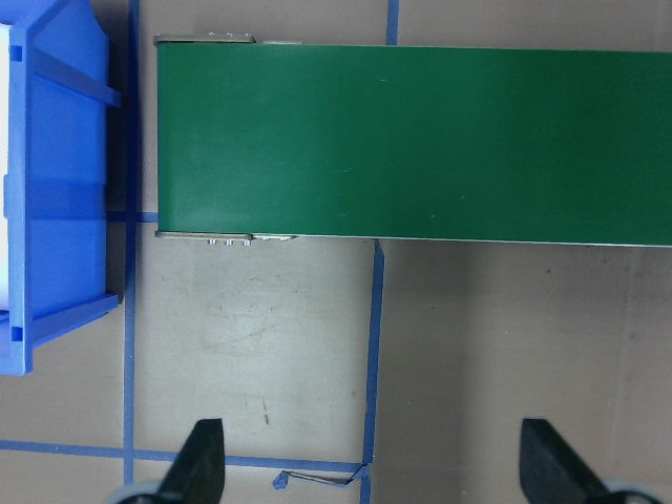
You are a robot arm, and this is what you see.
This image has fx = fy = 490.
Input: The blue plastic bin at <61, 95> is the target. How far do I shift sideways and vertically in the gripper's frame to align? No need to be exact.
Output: left 0.23 meters / up 0.15 meters
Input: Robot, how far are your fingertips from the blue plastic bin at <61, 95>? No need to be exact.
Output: 0.36 meters
